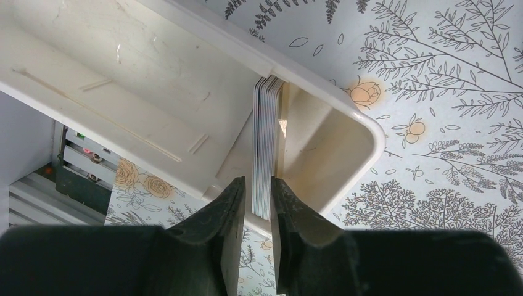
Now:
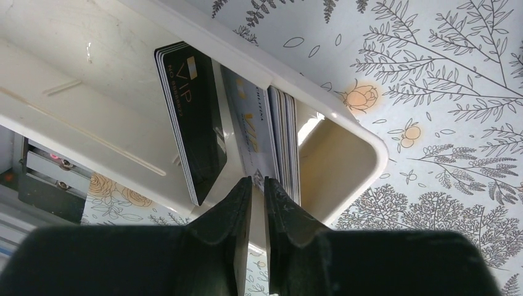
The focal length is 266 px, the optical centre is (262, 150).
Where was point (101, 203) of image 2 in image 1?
[125, 193]
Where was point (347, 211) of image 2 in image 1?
[354, 207]
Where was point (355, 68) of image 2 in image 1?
[358, 65]
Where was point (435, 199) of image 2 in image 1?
[443, 196]
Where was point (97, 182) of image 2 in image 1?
[122, 173]
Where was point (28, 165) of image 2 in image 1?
[64, 158]
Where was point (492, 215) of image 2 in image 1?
[505, 215]
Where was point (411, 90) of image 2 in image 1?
[413, 86]
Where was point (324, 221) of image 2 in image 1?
[324, 208]
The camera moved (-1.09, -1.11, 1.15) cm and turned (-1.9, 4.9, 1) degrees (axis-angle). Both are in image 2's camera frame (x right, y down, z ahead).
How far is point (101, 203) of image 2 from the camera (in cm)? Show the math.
Same point in image 1: (125, 193)
Lens distortion: small
With the camera's turn undone = (125, 193) rotated by (1.9, -4.9, -1) degrees = (96, 189)
Shift in y = 189 - 203 = -14 px
Pixels from centre = 189 - 150 = 39 px
Depth = (focal length * move down - pixels from centre * move ahead) / shift = (266 * (-1.11) - 39 * 1.15) / (-14) = (-295.26 - 44.85) / (-14) = -340.11 / (-14) = 24.3 cm
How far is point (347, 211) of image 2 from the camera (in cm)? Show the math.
Same point in image 1: (354, 207)
Lens distortion: small
With the camera's turn undone = (354, 207) rotated by (1.9, -4.9, -1) degrees = (330, 195)
Shift in x = 330 - 347 = -17 px
Pixels from centre = 330 - 262 = 68 px
Depth = (focal length * move right - pixels from centre * move ahead) / shift = (266 * (-1.09) - 68 * 1.15) / (-17) = (-289.94 - 78.2) / (-17) = -368.14 / (-17) = 21.7 cm
